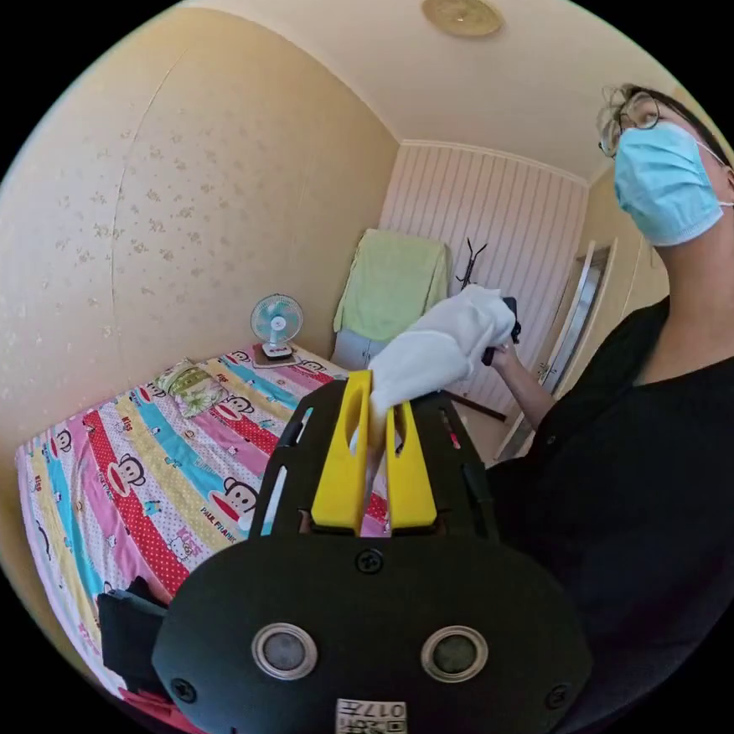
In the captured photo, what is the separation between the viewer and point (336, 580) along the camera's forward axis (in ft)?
0.132

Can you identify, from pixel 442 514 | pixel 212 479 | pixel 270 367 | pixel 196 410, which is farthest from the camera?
pixel 270 367

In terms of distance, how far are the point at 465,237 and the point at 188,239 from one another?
208.0 cm

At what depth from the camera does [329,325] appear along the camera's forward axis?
224.9cm

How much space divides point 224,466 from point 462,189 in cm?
260.9

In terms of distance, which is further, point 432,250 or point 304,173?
point 432,250

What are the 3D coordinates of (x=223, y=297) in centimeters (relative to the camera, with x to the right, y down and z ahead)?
(-83.4, -40.9, 120.7)

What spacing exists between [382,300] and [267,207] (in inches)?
47.37

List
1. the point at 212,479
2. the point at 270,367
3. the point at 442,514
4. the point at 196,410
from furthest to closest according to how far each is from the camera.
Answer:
the point at 270,367, the point at 196,410, the point at 212,479, the point at 442,514

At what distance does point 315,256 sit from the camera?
5.621 ft

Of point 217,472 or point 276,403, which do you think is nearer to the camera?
point 217,472

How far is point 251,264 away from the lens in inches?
50.45

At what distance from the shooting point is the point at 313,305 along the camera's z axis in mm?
1939

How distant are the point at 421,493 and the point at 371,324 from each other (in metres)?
2.110

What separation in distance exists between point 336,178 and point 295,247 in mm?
647

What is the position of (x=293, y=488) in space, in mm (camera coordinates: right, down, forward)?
(-24, 38, 67)

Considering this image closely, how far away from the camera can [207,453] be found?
736 mm

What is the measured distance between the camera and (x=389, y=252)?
1.972m

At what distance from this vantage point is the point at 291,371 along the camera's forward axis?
4.473 ft

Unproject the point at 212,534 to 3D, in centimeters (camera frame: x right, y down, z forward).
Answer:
(-45.0, 46.7, 48.6)

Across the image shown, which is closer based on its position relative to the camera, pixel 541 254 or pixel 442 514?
pixel 442 514

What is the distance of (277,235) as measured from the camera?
52.67 inches

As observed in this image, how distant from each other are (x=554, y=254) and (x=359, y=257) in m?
1.790
